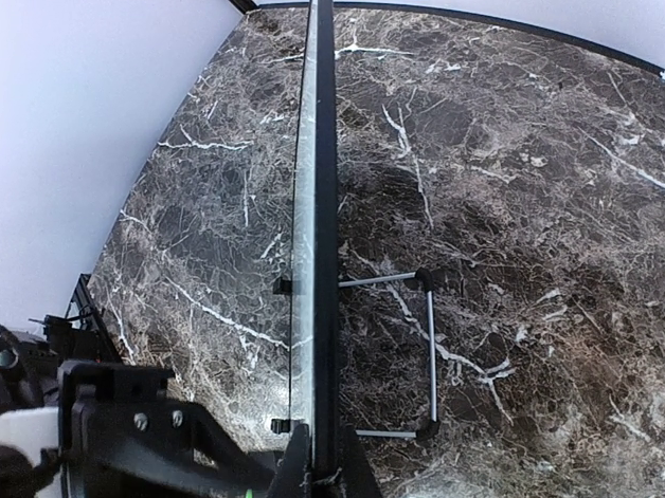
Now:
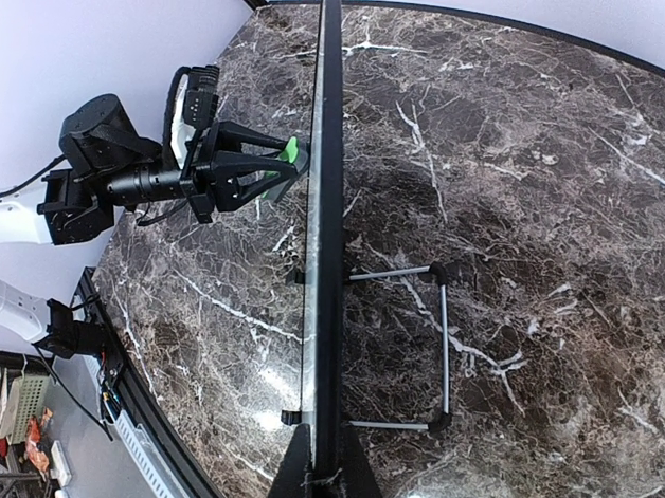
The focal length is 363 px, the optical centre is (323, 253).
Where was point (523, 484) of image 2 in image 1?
[512, 493]
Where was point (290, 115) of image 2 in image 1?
[278, 121]
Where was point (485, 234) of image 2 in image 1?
[472, 239]
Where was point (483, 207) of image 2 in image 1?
[470, 212]
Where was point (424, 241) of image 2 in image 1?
[410, 247]
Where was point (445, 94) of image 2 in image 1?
[432, 96]
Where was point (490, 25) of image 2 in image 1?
[478, 25]
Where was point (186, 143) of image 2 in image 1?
moved
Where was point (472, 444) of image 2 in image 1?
[460, 453]
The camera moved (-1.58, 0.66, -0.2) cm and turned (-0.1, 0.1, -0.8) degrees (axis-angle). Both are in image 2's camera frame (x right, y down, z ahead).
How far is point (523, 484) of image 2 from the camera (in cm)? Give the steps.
Match in image 1: (512, 493)
Lens distortion: too large to triangulate
Depth by eye ≈ 23.8 cm
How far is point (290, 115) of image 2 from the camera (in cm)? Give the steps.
Match in image 1: (278, 121)
Lens distortion: too large to triangulate
Depth by eye ≈ 49.3 cm
